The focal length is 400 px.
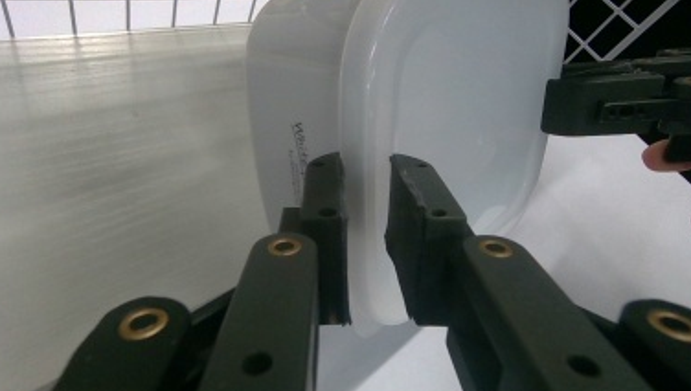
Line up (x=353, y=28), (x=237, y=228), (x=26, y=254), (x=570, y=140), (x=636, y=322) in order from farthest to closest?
(x=570, y=140) > (x=237, y=228) > (x=26, y=254) > (x=353, y=28) > (x=636, y=322)

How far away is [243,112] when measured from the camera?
21.0 cm

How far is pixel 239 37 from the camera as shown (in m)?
0.246

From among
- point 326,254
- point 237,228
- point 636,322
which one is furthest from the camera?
point 237,228

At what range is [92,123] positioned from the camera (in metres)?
0.170

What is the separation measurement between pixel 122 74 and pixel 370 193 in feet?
0.488

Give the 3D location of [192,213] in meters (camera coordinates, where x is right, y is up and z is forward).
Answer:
(-0.064, -0.008, 0.164)

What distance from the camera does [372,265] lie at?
0.420 feet

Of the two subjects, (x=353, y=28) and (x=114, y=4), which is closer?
(x=353, y=28)

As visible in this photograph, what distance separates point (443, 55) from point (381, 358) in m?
0.130

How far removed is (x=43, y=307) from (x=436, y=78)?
151 mm

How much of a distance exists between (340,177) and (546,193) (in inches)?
10.21

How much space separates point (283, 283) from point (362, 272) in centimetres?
6.7

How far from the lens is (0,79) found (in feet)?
0.538

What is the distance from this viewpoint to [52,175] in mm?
150

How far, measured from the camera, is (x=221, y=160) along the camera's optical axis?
18.6 centimetres

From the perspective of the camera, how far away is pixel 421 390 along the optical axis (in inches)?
7.01

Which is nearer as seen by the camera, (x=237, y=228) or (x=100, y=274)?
(x=100, y=274)

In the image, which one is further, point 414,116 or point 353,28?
point 414,116

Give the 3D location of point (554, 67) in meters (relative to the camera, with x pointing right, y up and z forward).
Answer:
(0.088, 0.054, 0.169)

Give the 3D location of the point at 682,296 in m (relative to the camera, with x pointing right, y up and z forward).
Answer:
(0.257, -0.077, 0.305)

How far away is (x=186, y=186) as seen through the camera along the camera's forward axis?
6.72 inches

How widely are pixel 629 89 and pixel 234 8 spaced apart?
0.212m
